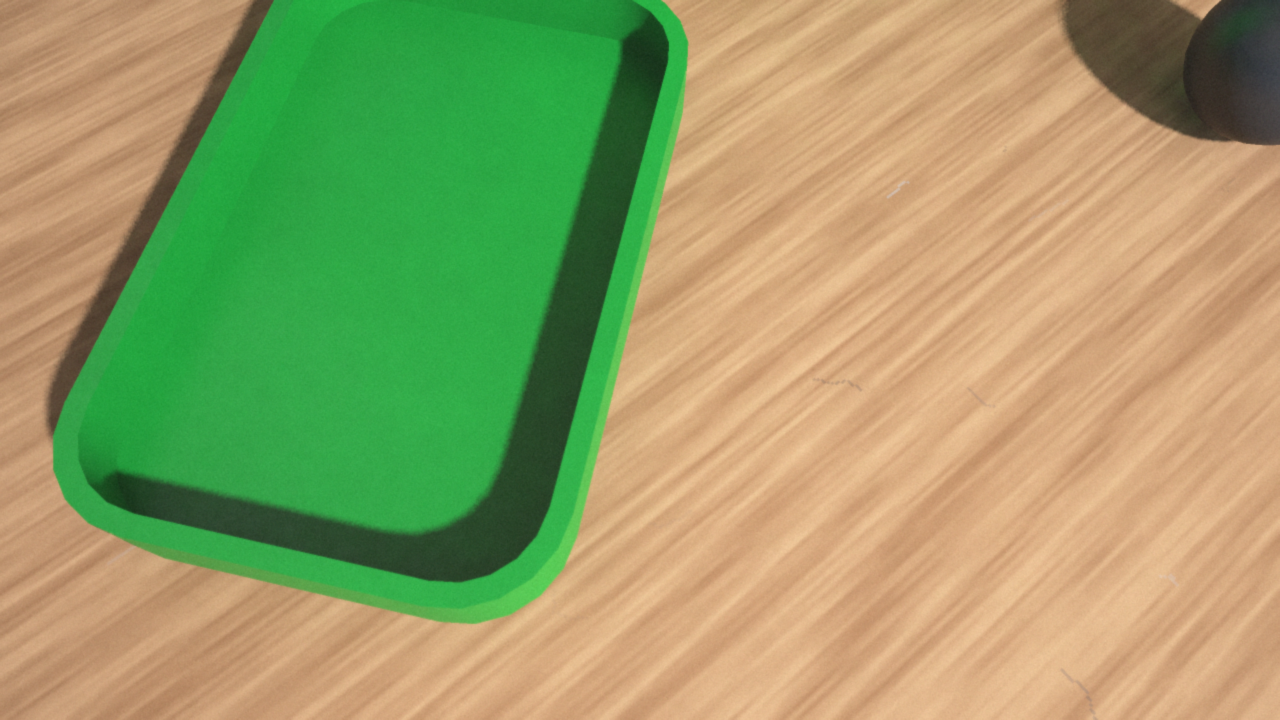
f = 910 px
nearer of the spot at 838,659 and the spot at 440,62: the spot at 838,659
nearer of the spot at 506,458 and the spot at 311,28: the spot at 506,458
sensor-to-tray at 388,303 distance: 22.1 cm
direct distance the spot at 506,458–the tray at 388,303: 5.0 cm
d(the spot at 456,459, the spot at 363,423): 2.3 cm
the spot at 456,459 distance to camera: 20.5 cm
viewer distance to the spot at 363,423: 20.8 cm
